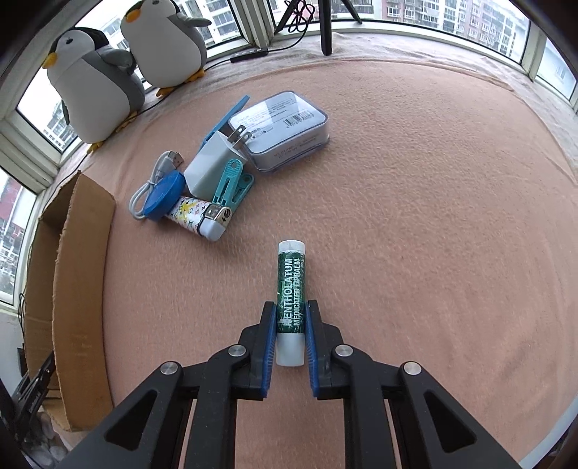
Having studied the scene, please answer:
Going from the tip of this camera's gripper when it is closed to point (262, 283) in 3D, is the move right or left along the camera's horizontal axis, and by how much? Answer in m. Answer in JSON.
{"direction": "left", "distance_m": 0.019}

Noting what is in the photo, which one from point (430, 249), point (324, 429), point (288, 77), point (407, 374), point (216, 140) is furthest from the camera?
point (288, 77)

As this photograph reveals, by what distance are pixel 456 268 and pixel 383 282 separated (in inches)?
2.25

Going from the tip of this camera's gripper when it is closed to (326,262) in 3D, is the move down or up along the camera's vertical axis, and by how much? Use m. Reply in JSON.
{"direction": "up", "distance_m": 0.029}

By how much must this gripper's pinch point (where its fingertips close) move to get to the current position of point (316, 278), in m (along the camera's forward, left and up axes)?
(0.009, -0.015, 0.019)

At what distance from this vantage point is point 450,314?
113 mm

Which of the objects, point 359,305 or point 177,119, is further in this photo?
point 177,119

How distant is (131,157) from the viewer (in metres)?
0.23

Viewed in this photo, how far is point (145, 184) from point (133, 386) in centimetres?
19.3

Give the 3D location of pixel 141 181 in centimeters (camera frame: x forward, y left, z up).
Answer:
(20.7, 17.2, 7.9)

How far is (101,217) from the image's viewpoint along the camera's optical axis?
0.581 feet

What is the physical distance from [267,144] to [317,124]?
4.1 centimetres

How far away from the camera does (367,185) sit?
0.502 feet

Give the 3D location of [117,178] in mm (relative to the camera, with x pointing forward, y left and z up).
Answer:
(225, 235, 97)

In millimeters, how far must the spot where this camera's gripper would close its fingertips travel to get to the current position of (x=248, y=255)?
49

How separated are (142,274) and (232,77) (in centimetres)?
30.3

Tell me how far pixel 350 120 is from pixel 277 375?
8.51 inches

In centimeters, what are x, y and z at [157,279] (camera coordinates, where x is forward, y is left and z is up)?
(15.9, 10.9, -2.4)

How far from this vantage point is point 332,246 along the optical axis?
14.3cm

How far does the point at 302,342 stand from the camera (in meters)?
0.11

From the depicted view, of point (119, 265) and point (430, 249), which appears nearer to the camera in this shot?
point (430, 249)

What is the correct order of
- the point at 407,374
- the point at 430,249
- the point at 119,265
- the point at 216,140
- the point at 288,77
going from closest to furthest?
1. the point at 407,374
2. the point at 430,249
3. the point at 216,140
4. the point at 119,265
5. the point at 288,77

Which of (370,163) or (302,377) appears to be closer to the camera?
(302,377)

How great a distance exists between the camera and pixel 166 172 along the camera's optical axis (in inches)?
7.37

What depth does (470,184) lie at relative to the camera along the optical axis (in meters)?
0.14

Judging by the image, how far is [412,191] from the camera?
0.476 ft

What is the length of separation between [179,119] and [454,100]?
360 millimetres
